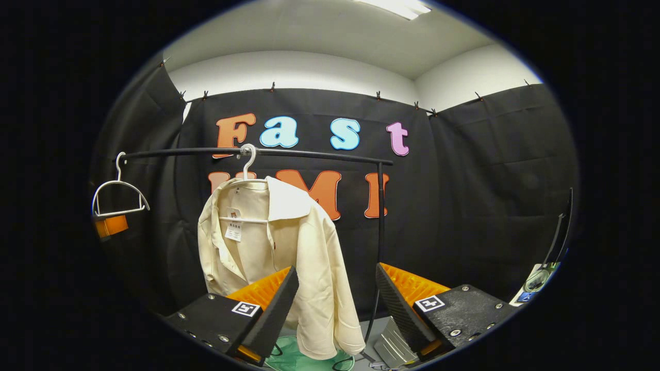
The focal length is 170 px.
measured depth of the cream shirt near (278, 247) - 28.6 cm
depth at the rail near (309, 153) - 43.3 cm
depth reading for the surface at (312, 86) - 108.9 cm
